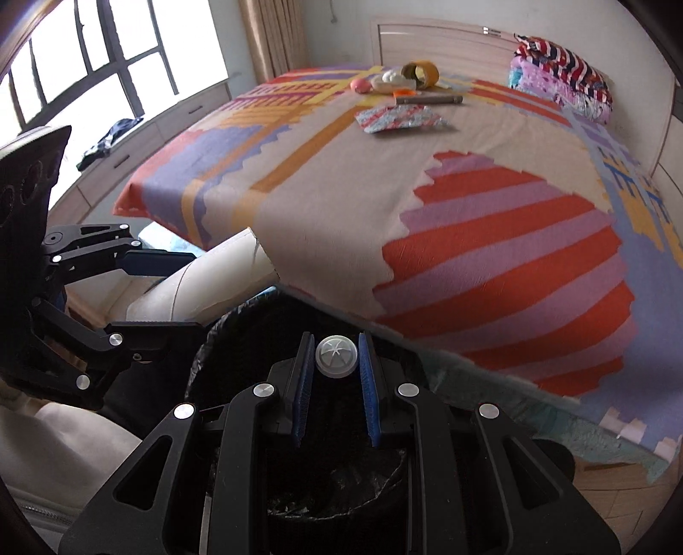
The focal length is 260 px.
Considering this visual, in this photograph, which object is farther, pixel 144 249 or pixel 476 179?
pixel 476 179

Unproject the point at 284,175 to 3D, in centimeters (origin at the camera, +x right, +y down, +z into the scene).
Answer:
(-4.7, -8.5, 20.1)

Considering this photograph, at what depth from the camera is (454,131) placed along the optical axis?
216mm

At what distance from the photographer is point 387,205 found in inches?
6.38

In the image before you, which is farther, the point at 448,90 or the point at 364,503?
the point at 448,90

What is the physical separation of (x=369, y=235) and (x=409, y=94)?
0.24 m

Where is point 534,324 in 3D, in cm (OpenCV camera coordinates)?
(10.6, 2.5, 11.4)

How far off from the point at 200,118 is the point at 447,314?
175.4cm

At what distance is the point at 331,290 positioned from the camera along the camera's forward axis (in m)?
0.18

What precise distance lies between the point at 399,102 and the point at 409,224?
0.708 feet

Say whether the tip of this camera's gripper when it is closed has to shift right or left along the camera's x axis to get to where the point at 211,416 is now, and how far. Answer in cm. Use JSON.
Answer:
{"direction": "left", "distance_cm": 4.3}

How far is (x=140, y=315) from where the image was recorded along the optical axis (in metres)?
0.12

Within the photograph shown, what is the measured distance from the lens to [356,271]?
0.16m

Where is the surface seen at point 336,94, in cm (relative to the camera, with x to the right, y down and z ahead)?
(-0.7, -27.4, 32.1)

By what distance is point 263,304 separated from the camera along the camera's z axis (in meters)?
0.27

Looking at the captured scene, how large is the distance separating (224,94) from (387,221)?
5.918 ft

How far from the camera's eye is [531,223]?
13.9cm

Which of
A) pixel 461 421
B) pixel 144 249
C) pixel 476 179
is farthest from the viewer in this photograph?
pixel 476 179

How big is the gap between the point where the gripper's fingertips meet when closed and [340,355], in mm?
3

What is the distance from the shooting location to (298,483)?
22.5 centimetres

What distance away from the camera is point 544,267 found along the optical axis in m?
0.12

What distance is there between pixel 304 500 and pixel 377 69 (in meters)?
0.69

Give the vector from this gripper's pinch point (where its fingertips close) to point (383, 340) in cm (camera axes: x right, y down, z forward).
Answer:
(3.6, 1.8, 9.5)

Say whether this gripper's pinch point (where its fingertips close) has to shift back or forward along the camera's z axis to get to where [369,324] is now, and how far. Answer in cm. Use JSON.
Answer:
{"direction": "forward", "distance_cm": 4.9}

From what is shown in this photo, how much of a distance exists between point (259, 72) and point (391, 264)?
6.424 ft

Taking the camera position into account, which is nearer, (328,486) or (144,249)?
(144,249)

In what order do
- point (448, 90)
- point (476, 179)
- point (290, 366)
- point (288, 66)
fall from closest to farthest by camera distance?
point (290, 366), point (476, 179), point (448, 90), point (288, 66)
